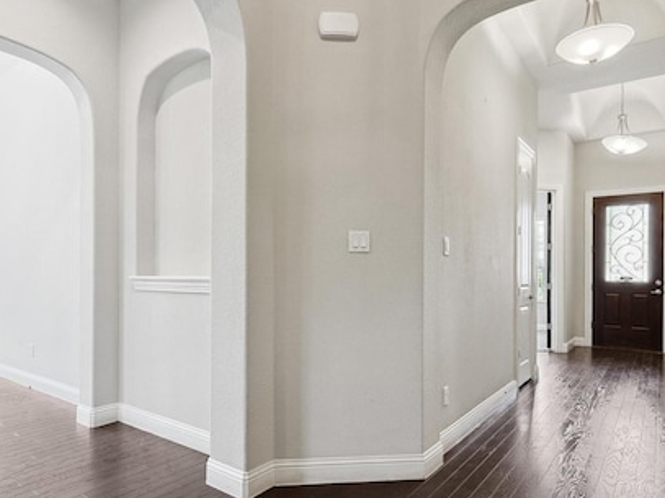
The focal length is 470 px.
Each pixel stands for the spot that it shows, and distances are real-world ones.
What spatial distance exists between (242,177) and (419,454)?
1.81 metres

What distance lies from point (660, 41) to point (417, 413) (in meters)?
3.80

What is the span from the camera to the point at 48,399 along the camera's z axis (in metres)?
3.98

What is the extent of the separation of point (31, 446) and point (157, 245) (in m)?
1.62

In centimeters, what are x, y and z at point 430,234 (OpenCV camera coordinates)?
(54, -7, 275)

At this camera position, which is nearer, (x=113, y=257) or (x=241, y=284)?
(x=241, y=284)

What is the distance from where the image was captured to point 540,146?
7338 mm

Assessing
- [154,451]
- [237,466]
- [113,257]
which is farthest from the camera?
[113,257]

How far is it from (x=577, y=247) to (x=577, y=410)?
4318 mm

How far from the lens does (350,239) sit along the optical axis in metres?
2.62

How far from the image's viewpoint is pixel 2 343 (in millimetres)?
4779

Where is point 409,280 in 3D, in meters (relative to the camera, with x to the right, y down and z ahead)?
(0.41, 0.18, 2.64)

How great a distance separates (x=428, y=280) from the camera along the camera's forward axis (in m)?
2.70

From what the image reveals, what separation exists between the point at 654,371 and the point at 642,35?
3701 millimetres

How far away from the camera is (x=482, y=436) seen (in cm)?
336

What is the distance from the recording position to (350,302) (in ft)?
8.55

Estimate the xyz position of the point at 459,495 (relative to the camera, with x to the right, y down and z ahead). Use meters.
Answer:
(0.66, 1.29, 2.43)

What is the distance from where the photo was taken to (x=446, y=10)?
265cm

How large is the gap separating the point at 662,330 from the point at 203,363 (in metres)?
6.89

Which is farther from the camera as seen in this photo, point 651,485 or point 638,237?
point 638,237

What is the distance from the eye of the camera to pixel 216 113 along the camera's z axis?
2562mm

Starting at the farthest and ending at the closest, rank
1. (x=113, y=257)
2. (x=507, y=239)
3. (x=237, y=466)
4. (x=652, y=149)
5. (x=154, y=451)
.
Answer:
1. (x=652, y=149)
2. (x=507, y=239)
3. (x=113, y=257)
4. (x=154, y=451)
5. (x=237, y=466)
